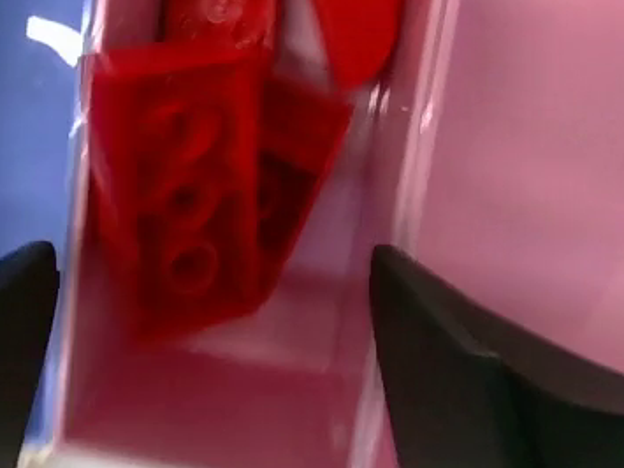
* **camera distance the wider pink bin at (591, 18) minus the long studded brick at (187, 192) (cm):** 5.0
* **spatial distance the long studded brick at (187, 192) to the wider pink bin at (591, 18) (cm):** 13.4
* **distance between the surface at (118, 446) and the surface at (234, 326) (cm):** 6.8
* **the surface at (55, 257) depth estimate (cm):** 14.5
